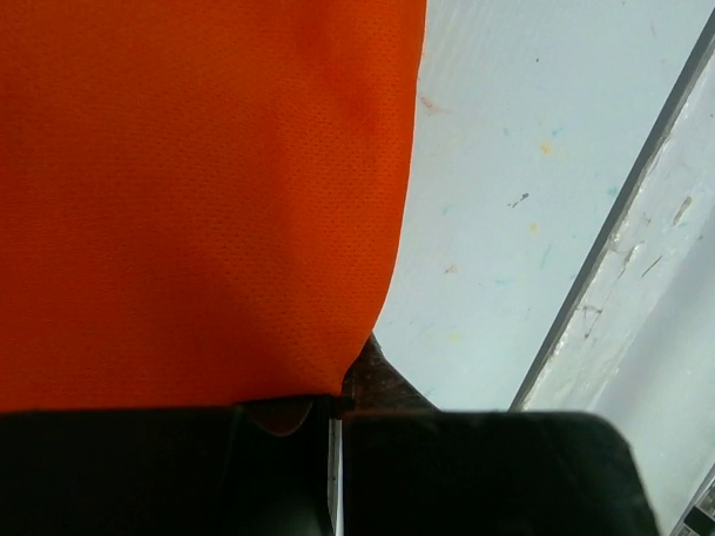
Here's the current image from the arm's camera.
Locate the orange cloth with one point. If it isn't there, say "null". (199, 189)
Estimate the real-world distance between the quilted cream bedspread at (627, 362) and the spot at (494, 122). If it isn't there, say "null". null
From this vantage point, how far off is the spot at (665, 53)? 21.2 centimeters.
